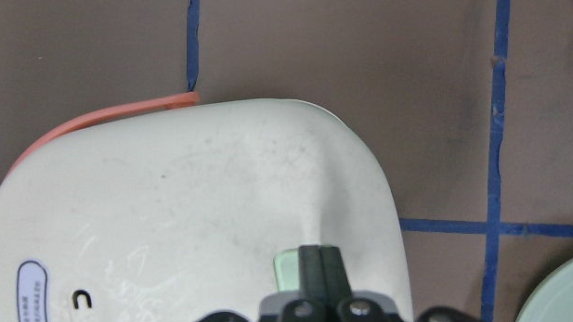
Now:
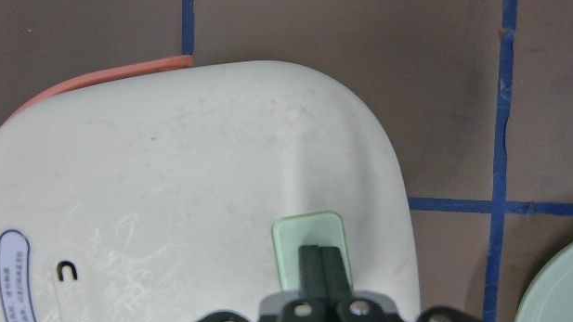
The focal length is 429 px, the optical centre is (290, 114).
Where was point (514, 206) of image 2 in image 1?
[508, 227]
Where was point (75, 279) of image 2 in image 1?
[90, 307]
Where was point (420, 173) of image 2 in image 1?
[417, 196]
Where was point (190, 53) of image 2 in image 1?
[195, 82]
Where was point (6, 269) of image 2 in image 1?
[24, 297]
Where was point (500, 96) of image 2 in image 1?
[493, 121]
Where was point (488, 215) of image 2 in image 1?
[483, 236]
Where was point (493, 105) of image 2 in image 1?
[486, 129]
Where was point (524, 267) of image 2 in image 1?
[519, 287]
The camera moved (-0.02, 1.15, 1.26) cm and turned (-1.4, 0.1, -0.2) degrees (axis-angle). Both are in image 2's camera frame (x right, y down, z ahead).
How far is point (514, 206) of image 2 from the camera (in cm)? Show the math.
Match in image 1: (508, 227)
Lens distortion: small
Corrected for the turn = (508, 227) rotated by (1.4, -0.1, 0.2) degrees = (505, 217)
Disparity in y = 217 − 206 = 11 px
Pixels from centre = 217 − 114 = 103 px
Depth = (focal length × move down − pixels from centre × move ahead) ÷ disparity = (429 × 1.15 − 103 × 1.26) ÷ 11 = (493.35 − 129.78) ÷ 11 = 363.57 ÷ 11 = 33.1 cm
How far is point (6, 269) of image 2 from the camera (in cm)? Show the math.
Match in image 1: (24, 297)
Lens distortion: small
Corrected for the turn = (24, 297) rotated by (1.4, -0.1, 0.2) degrees = (25, 284)
Disparity in x = 25 − 6 = 19 px
Pixels from centre = 25 − 290 = -265 px
Depth = (focal length × move right − pixels from centre × move ahead) ÷ disparity = (429 × (-0.02) − (-265) × 1.26) ÷ 19 = (-8.58 − (-333.9)) ÷ 19 = 325.32 ÷ 19 = 17.1 cm
